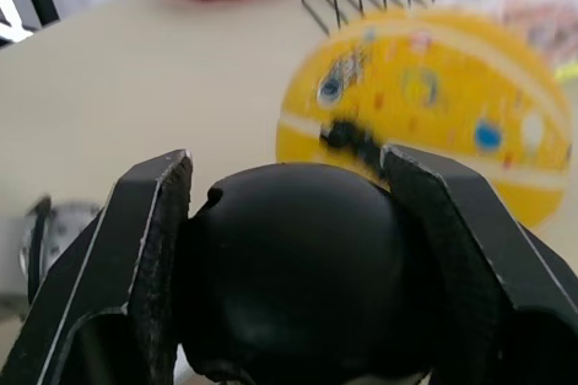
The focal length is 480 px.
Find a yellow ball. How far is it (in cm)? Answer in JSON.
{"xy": [438, 81], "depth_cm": 23.8}
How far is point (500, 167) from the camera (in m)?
0.230
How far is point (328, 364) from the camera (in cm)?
6.3
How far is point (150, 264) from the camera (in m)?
0.068
